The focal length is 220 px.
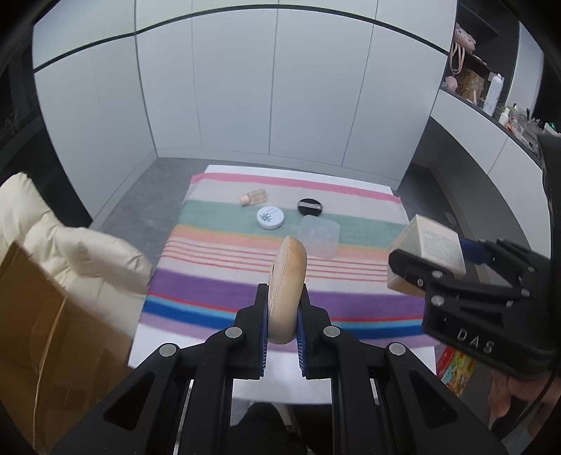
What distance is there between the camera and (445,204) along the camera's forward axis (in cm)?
129.4

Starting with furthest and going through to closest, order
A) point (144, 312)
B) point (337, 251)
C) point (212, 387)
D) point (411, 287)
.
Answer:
point (337, 251) → point (144, 312) → point (411, 287) → point (212, 387)

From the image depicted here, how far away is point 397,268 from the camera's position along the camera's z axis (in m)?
0.142

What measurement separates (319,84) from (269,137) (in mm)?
446

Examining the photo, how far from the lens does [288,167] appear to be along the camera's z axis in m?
1.343

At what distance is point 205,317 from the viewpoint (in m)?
0.314

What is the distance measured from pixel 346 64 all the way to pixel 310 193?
0.826 meters

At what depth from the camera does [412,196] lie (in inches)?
50.72

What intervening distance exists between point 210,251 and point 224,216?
93mm

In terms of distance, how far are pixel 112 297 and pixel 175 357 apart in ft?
1.480

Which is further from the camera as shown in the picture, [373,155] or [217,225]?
[373,155]

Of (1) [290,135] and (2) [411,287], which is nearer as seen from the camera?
(2) [411,287]

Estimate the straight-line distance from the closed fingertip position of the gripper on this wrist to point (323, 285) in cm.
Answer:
25.3

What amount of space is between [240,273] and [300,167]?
1.107 m

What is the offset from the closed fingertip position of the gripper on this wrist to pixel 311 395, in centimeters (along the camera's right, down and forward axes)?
(4.8, 19.9, 11.9)

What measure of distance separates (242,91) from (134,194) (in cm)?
91.1

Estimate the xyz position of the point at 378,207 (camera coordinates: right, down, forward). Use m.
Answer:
(0.254, -0.073, 0.505)

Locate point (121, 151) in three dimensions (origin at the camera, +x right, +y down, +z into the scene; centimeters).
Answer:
(-97.6, -53.2, 100.0)

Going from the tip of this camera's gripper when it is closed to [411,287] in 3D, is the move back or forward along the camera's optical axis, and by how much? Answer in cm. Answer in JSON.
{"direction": "forward", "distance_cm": 2.2}

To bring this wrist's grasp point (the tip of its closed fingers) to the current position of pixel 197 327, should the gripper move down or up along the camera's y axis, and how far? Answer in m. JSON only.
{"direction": "down", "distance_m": 0.109}

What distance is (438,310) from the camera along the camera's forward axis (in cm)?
7.5

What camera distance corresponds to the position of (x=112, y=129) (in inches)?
33.73

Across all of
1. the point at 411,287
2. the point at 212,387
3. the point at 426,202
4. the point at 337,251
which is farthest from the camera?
the point at 426,202

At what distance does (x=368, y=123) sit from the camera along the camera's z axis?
1.000 metres

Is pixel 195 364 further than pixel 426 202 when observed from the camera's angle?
No

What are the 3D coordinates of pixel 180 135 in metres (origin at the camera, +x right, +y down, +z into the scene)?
(-0.672, -0.686, 1.244)

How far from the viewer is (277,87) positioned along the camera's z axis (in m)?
0.940
